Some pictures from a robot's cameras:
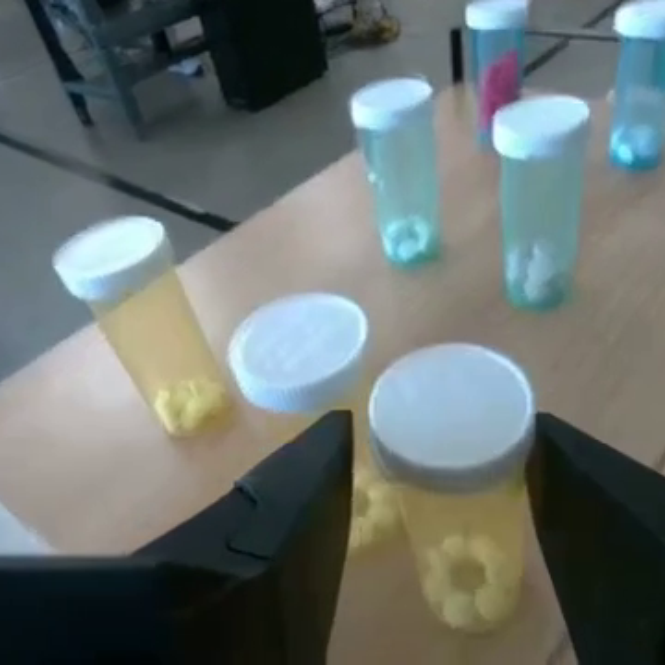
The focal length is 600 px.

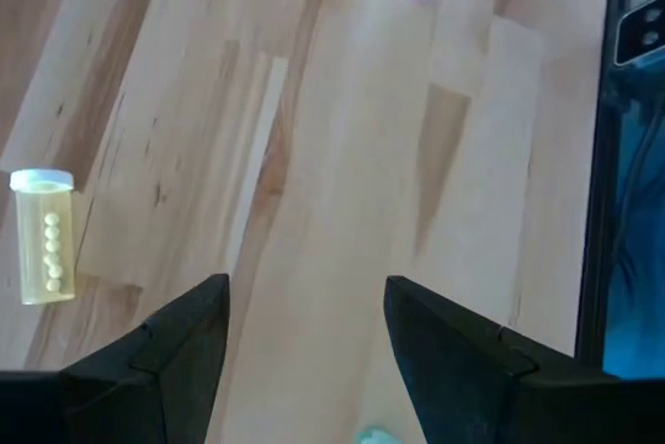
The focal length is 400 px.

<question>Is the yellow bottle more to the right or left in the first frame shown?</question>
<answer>Right.</answer>
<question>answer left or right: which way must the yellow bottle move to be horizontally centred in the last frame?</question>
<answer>Right.</answer>
